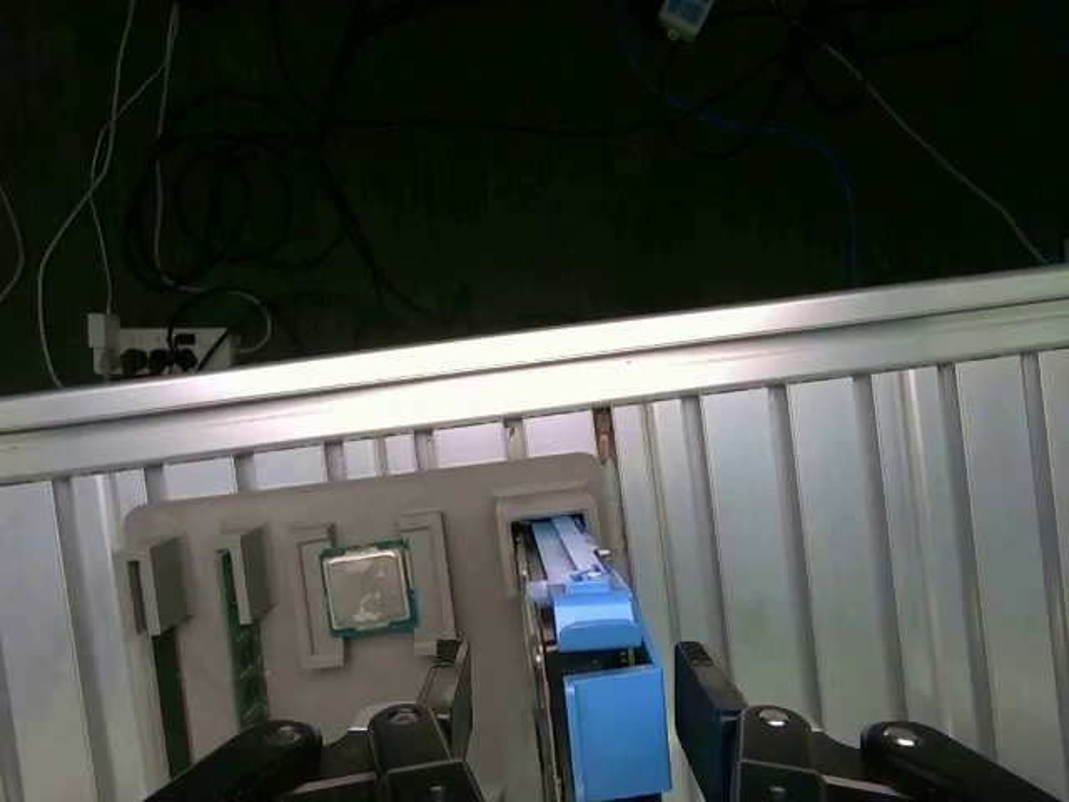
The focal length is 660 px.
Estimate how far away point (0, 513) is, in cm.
28.5
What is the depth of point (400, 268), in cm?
111.6
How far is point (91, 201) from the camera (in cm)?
110.6
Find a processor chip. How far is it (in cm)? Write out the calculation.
Position in the image: (364, 577)
Opposite edges: (363, 546), (375, 632)
Size in pixels = √((375 − 363)² + (632 − 546)²) = 87 px
True size ≈ 3.6 cm
Distance = focal length × true size ÷ size in pixels = 660 × 3.6 ÷ 87 = 27.3 cm
